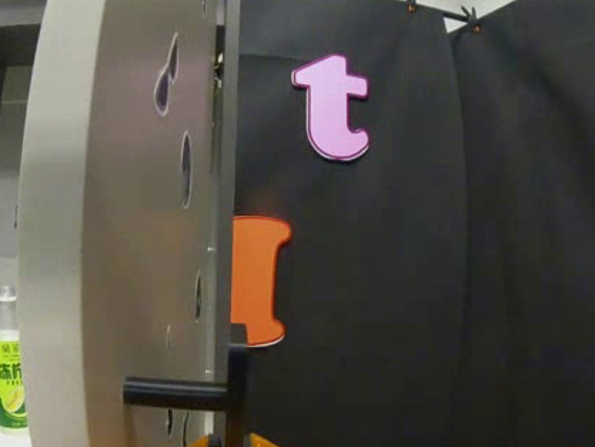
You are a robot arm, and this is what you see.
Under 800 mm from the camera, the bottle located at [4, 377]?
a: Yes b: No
a
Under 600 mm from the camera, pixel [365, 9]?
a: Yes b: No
b
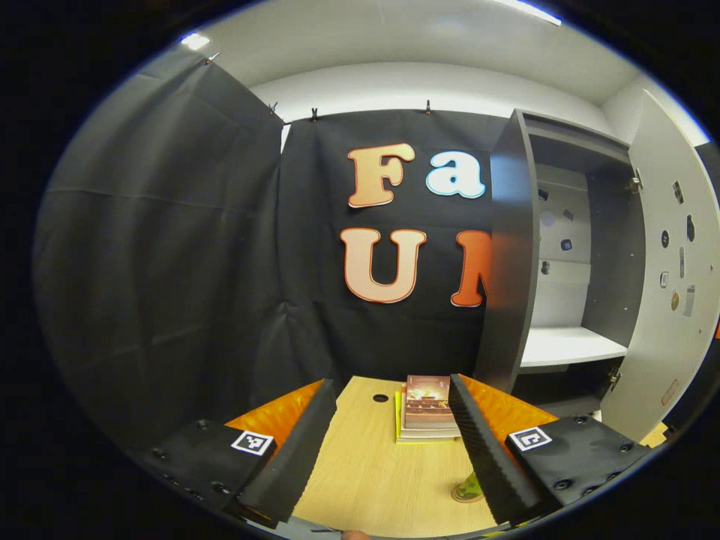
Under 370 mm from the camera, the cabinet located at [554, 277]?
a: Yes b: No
b
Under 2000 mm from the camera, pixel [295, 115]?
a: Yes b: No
a
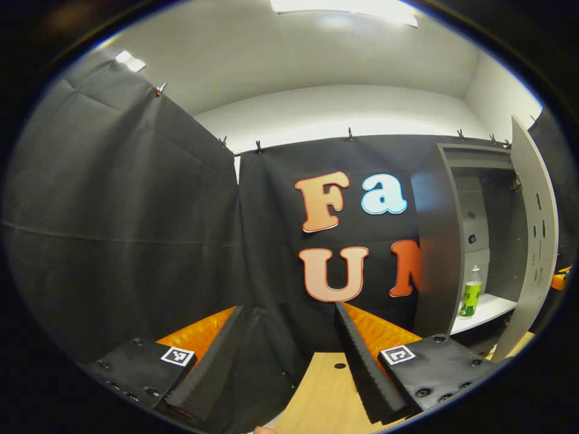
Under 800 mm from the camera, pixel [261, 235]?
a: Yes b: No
b
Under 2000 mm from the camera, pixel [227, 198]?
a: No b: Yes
b
